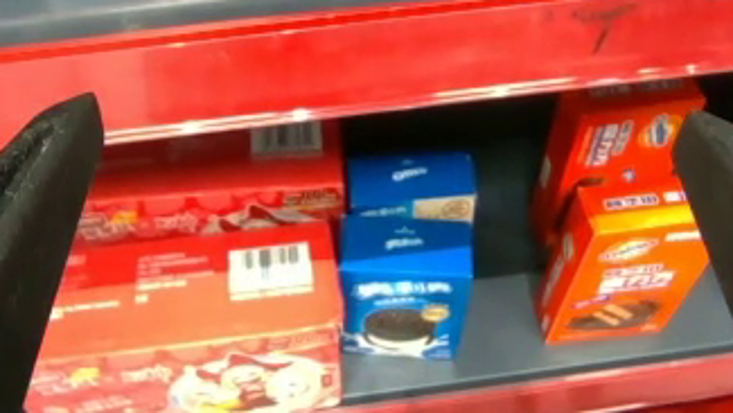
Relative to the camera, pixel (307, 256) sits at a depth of 512 millimeters.
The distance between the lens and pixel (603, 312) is 598 millimeters.
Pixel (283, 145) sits 564 millimeters from the camera.
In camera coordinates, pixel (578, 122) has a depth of 562 millimeters.
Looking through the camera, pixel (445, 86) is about 288 millimeters away.
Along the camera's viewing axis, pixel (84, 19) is 264 millimeters out.
